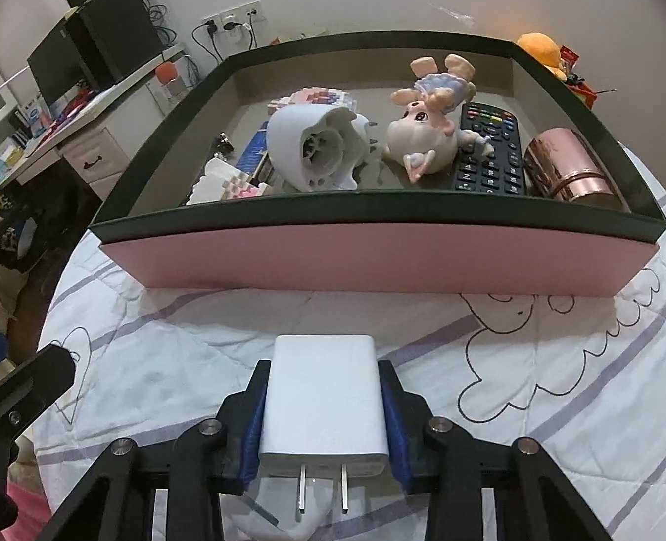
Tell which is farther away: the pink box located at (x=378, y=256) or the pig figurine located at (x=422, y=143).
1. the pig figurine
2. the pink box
1.
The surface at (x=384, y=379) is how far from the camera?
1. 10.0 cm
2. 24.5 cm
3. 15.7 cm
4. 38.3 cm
1.
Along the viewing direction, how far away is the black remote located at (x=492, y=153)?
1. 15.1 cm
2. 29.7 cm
1.
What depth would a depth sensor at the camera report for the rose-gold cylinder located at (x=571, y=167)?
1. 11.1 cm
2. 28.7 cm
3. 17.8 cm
1.
